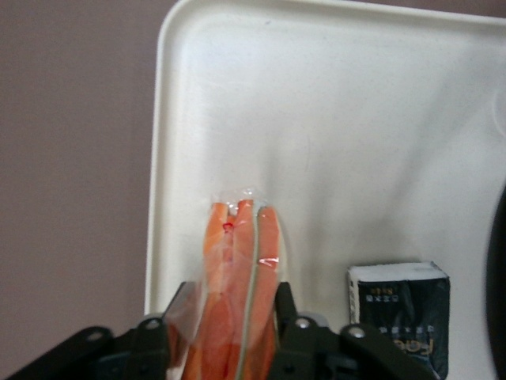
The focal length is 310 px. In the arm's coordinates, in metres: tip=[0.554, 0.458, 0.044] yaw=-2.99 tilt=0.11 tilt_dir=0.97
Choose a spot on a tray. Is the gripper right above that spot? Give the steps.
Tray: at (332, 119)
Where the gripper would land: (237, 295)
Offset right in the picture: about 0.054 m
Offset up in the picture: about 0.087 m
Picture right, in the arm's axes = (cos(yaw), sin(yaw)) = (cos(-2.99), sin(-2.99)) = (-0.989, -0.151)
Picture up, in the arm's axes = (-sin(yaw), cos(yaw)) = (0.151, -0.989)
Move = offset right * picture right + offset up * picture up = 0.054 * (-0.989, -0.151) + 0.087 * (0.151, -0.989) = (-0.040, -0.094) m
Target = tip + move = (0.554, 0.458) + (-0.040, -0.094) = (0.514, 0.364) m
Length of the move = sqrt((-0.040)^2 + (-0.094)^2) = 0.102 m
Lined up (within 0.02 m)? 0.102 >= 0.02, so no
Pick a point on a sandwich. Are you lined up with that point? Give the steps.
Sandwich: at (241, 253)
Where the gripper would land: (237, 295)
Offset right in the picture: about 0.002 m
Offset up in the picture: about 0.019 m
Picture right, in the arm's axes = (cos(yaw), sin(yaw)) = (cos(-2.99), sin(-2.99)) = (-0.989, -0.151)
Picture up, in the arm's axes = (-sin(yaw), cos(yaw)) = (0.151, -0.989)
Move = offset right * picture right + offset up * picture up = 0.002 * (-0.989, -0.151) + 0.019 * (0.151, -0.989) = (0.001, -0.019) m
Target = tip + move = (0.554, 0.458) + (0.001, -0.019) = (0.555, 0.439) m
Length of the move = sqrt(0.001^2 + (-0.019)^2) = 0.019 m
Lined up (within 0.02 m)? 0.019 < 0.02, so yes
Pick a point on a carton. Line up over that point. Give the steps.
Carton: at (399, 312)
Where the gripper would land: (237, 295)
Offset right in the picture: about 0.092 m
Offset up in the picture: about -0.022 m
Picture right, in the arm's axes = (cos(yaw), sin(yaw)) = (cos(-2.99), sin(-2.99)) = (-0.989, -0.151)
Picture up, in the arm's axes = (-sin(yaw), cos(yaw)) = (0.151, -0.989)
Move = offset right * picture right + offset up * picture up = 0.092 * (-0.989, -0.151) + (-0.022) * (0.151, -0.989) = (-0.094, 0.008) m
Target = tip + move = (0.554, 0.458) + (-0.094, 0.008) = (0.460, 0.466) m
Length of the move = sqrt((-0.094)^2 + 0.008^2) = 0.094 m
Lined up to begin with (within 0.02 m)? 0.094 >= 0.02, so no
